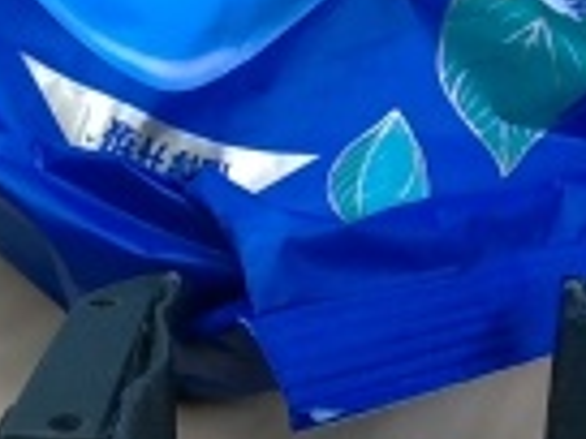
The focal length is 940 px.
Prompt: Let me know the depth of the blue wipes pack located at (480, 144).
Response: 13.9cm

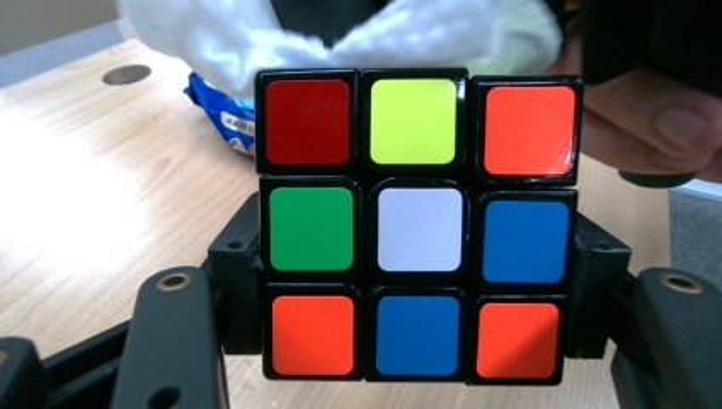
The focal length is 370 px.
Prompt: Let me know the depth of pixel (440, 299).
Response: 7.3cm

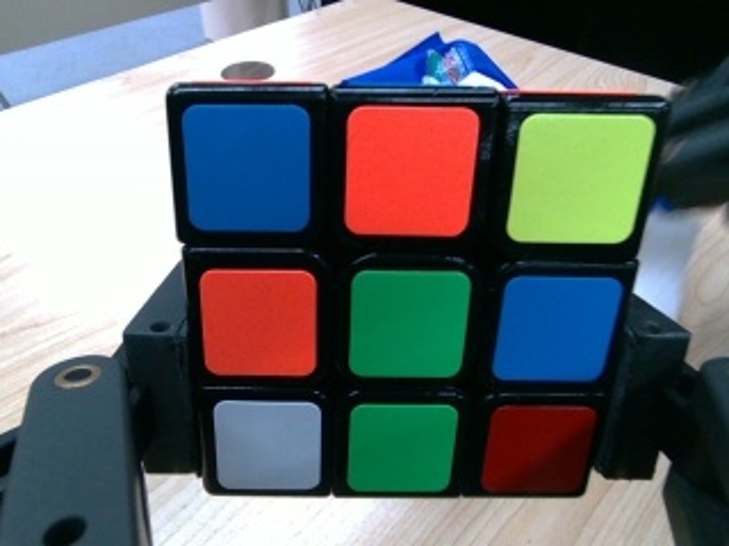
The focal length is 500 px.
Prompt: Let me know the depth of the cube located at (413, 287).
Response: 6.9cm

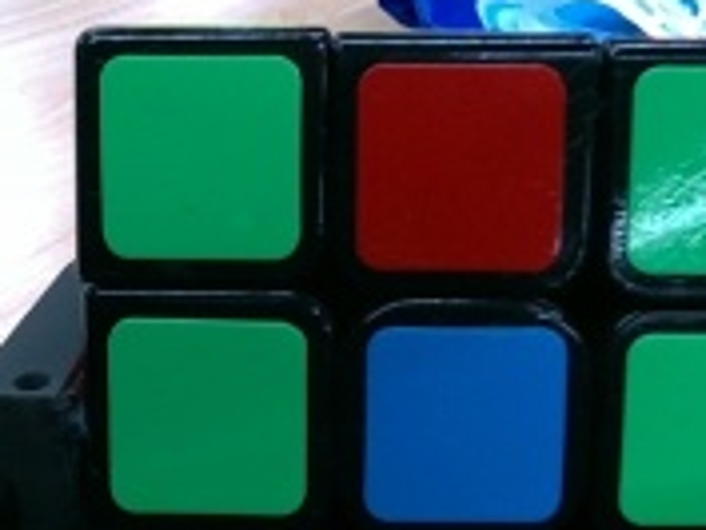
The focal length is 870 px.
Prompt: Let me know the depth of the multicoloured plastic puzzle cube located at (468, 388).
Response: 7.2cm

